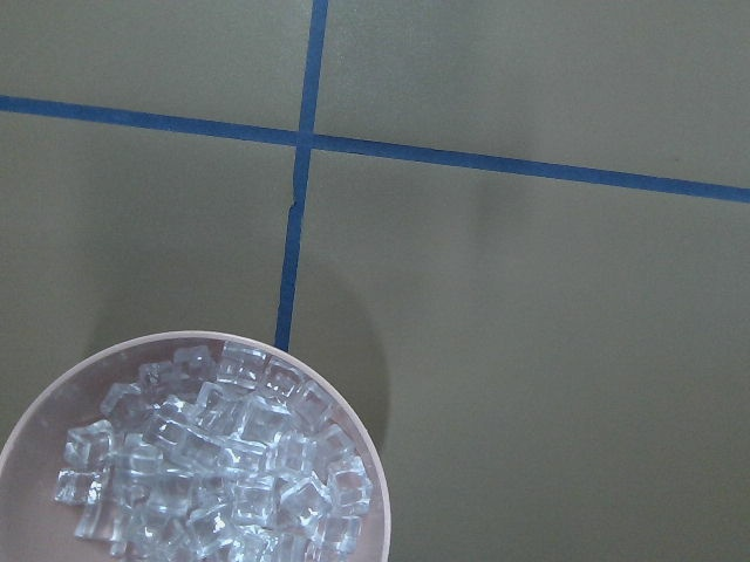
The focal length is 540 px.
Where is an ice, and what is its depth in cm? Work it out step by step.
Position in the image: (89, 444)
Edges: (89, 425), (89, 470)
Apparent span = 470 - 425 = 45 px
Real span ≈ 2.6 cm
Depth = focal length · real span / apparent span = 540 · 2.6 / 45 = 31.2 cm
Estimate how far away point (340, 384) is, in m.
0.373
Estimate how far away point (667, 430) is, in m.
0.390
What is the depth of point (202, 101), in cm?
36.3
